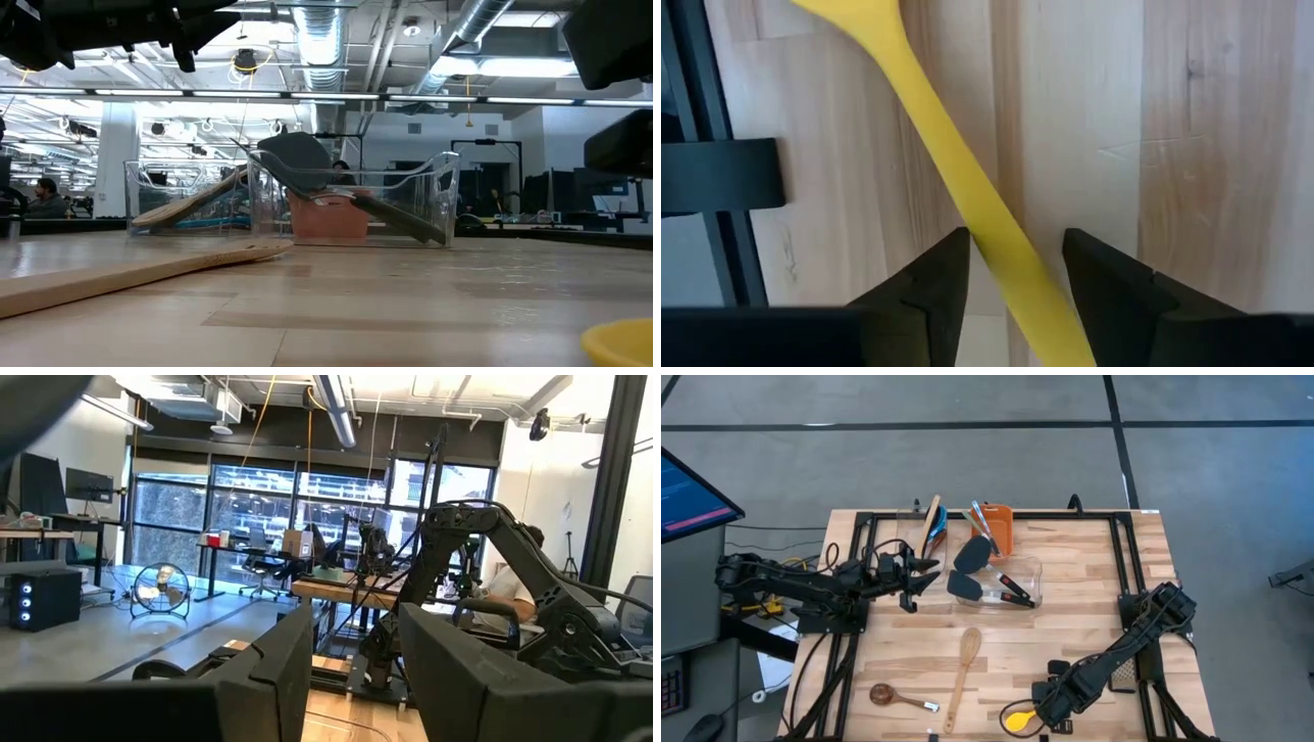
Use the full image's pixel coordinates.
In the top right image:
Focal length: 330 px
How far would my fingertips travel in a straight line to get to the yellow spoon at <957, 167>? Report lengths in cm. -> About 3.3cm.
